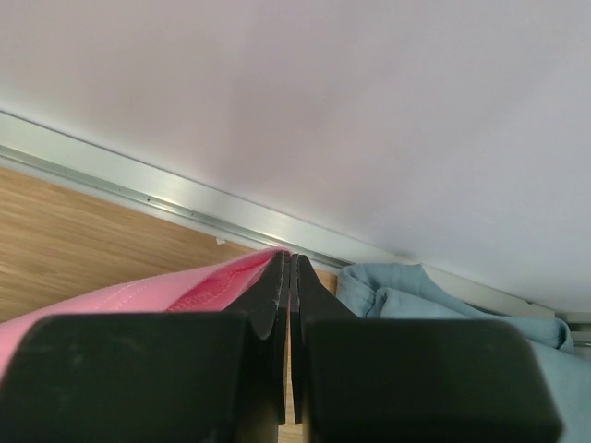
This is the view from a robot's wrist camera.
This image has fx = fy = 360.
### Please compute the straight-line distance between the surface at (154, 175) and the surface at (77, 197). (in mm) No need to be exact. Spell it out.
Forty-nine millimetres.

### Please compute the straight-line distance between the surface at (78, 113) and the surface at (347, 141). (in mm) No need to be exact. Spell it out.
One hundred fifty-eight millimetres.

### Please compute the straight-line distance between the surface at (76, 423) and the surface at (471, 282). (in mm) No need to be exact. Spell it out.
Three hundred sixty millimetres.

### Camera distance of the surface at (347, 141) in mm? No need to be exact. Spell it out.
One hundred seventy-three millimetres.

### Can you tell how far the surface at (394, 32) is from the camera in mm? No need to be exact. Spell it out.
One hundred eleven millimetres.

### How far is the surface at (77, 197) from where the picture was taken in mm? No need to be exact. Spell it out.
Two hundred twenty-seven millimetres.

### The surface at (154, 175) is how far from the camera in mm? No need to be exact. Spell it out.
Two hundred forty-five millimetres.

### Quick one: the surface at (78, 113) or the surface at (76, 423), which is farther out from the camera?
The surface at (78, 113).

